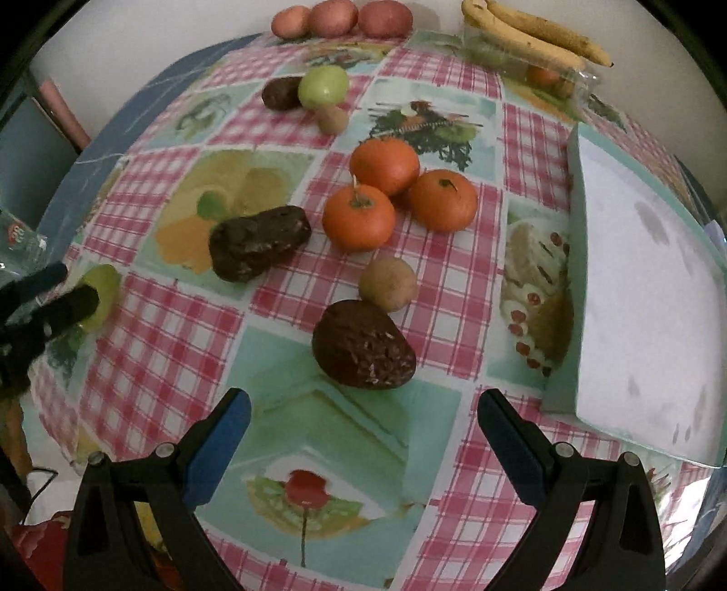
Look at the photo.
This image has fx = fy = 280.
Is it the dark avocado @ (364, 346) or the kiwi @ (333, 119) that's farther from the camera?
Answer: the kiwi
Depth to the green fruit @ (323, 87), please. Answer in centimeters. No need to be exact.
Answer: 16 centimeters
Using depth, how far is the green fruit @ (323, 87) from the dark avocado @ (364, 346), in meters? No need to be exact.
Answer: 0.20 meters
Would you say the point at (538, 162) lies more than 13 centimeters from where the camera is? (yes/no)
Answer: yes
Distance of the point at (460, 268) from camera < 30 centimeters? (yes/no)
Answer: yes
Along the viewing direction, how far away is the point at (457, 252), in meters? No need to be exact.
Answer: 0.15 meters
